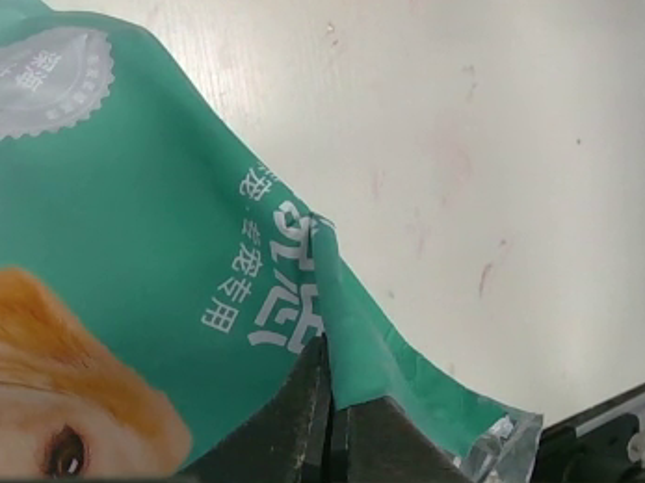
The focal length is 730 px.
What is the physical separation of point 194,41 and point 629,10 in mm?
447

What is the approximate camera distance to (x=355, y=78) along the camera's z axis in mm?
526

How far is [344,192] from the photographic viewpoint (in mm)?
527

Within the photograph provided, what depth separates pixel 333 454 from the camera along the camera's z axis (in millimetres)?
90

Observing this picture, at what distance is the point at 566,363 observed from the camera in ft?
2.202

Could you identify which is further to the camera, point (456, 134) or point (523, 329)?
point (523, 329)

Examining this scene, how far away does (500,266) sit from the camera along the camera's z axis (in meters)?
0.616

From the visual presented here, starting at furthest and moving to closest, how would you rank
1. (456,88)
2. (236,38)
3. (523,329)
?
(523,329) → (456,88) → (236,38)

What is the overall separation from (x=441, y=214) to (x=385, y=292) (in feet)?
0.263

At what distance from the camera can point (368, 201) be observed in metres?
0.539

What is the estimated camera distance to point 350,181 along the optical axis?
0.529 m

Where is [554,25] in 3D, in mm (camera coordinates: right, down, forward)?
(205, -190, 632)

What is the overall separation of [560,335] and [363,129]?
0.943 feet

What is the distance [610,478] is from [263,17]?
1.662ft

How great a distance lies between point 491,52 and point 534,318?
235 mm

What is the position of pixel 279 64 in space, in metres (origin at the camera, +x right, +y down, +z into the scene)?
(-0.028, -0.118, 0.493)

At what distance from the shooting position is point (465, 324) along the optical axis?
598 mm

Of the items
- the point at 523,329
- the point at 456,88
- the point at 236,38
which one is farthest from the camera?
the point at 523,329

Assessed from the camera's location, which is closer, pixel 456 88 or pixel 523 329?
pixel 456 88

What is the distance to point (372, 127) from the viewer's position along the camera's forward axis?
536 mm

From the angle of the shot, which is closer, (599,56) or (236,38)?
(236,38)

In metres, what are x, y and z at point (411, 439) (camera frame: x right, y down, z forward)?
(0.012, 0.026, 0.093)

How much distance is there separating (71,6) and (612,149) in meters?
0.497
